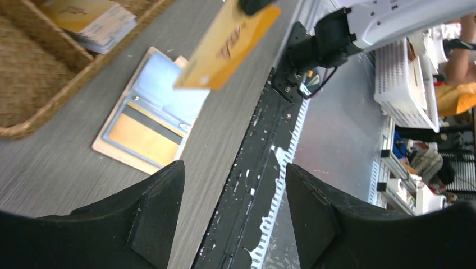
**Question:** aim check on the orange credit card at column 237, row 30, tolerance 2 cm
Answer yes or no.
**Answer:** no

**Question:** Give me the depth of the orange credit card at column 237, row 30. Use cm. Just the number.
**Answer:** 17.0

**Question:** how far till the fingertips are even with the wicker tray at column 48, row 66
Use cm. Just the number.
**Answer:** 14.4

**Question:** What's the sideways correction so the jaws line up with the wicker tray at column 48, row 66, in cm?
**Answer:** left: 20.3

